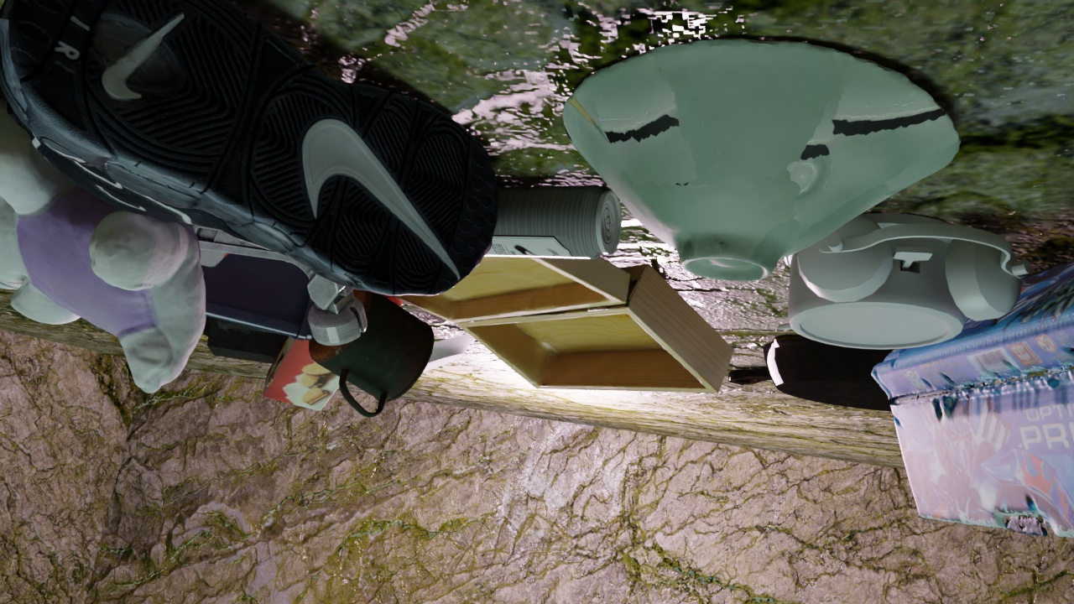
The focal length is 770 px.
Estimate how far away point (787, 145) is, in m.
0.324
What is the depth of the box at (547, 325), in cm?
67.1
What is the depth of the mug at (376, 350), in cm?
69.0
